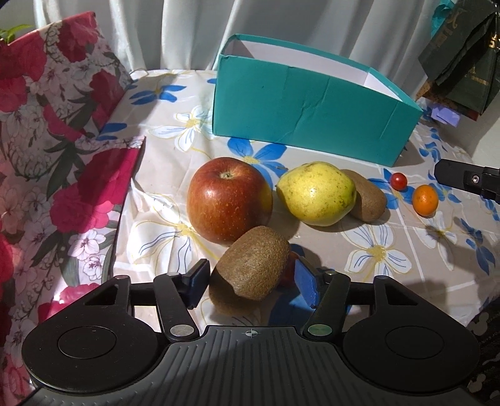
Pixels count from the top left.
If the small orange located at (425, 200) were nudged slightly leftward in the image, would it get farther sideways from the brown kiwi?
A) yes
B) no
B

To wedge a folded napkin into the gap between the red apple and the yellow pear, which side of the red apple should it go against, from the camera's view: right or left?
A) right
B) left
A

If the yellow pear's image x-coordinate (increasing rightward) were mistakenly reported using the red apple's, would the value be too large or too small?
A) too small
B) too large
A

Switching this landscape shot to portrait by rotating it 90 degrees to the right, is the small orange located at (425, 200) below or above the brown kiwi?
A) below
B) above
A

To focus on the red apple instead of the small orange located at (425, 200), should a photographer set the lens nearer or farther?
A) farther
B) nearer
B

